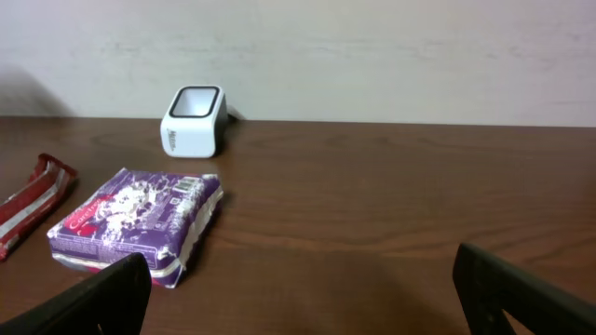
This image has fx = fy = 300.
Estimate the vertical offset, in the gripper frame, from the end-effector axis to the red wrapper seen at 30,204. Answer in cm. 12 cm down
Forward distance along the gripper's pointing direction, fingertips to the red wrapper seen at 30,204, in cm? roughly 23 cm
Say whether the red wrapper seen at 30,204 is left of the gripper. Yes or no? yes
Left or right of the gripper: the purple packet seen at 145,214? left
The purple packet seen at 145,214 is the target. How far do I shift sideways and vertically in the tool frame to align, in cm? 14 cm left and 9 cm down
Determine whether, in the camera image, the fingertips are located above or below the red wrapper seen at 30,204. below
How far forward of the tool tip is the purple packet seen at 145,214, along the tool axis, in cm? roughly 17 cm
